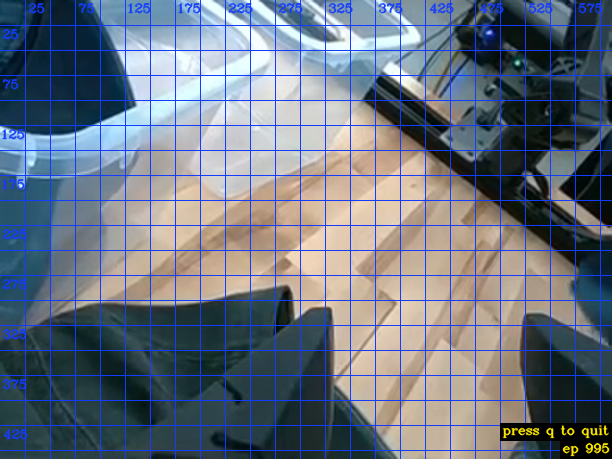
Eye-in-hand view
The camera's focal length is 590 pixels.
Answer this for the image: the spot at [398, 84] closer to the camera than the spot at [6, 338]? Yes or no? no
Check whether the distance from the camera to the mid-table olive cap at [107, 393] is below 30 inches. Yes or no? yes
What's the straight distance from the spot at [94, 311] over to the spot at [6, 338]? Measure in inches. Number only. 1.7
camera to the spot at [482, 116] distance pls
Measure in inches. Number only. 31.2
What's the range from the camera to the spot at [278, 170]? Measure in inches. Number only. 19.7
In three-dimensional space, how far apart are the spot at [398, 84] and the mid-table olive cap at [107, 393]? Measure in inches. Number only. 23.5
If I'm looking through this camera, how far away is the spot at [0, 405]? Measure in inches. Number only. 10.3
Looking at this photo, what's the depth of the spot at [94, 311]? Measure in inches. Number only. 12.4
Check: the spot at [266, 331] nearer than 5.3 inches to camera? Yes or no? no
